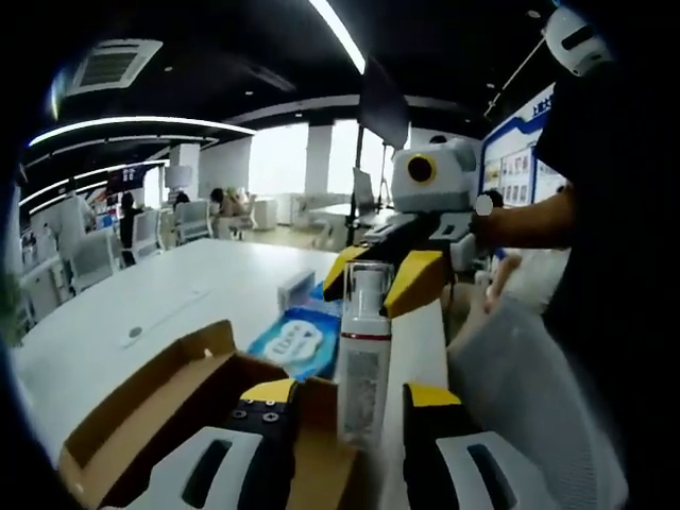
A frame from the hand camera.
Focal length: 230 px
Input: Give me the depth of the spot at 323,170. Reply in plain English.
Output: That's 4.32 m.
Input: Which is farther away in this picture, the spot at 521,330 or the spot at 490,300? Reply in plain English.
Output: It would be the spot at 490,300.
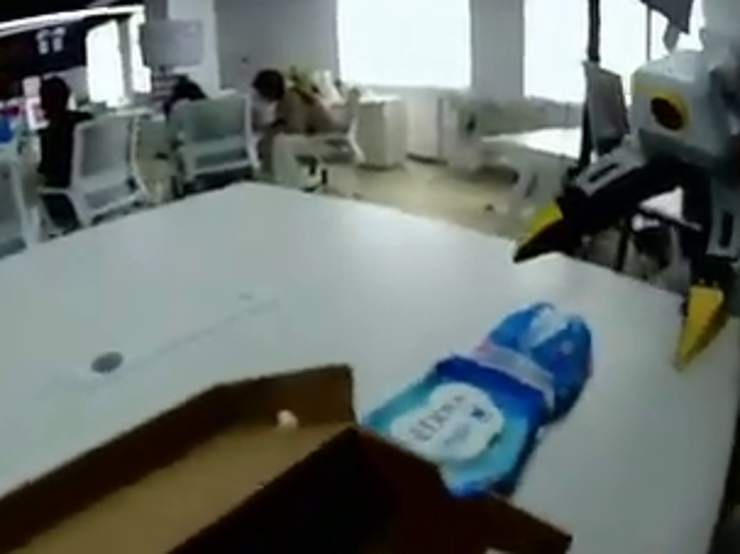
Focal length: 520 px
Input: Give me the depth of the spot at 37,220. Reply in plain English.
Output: That's 1.91 m.
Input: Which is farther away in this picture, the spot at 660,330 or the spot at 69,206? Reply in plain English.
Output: It would be the spot at 69,206.
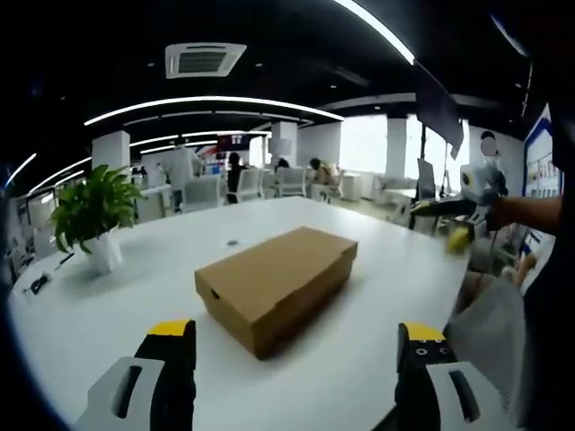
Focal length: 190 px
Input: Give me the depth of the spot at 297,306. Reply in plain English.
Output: That's 0.27 m.
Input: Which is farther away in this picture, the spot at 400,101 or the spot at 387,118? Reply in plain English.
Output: It would be the spot at 387,118.
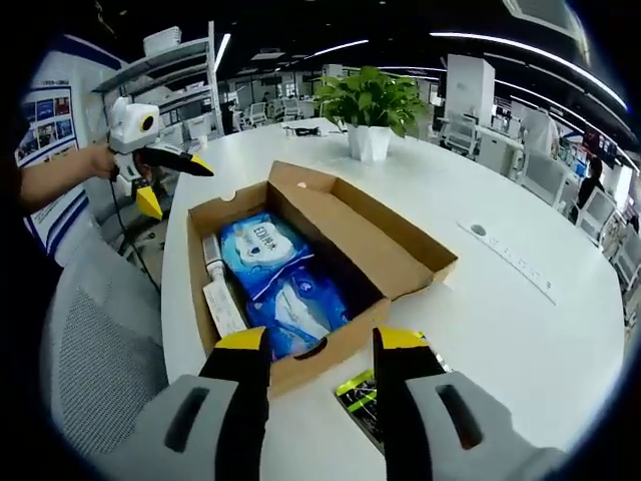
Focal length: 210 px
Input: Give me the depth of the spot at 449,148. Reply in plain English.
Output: That's 2.67 m.
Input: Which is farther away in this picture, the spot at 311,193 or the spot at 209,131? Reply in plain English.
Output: It would be the spot at 209,131.
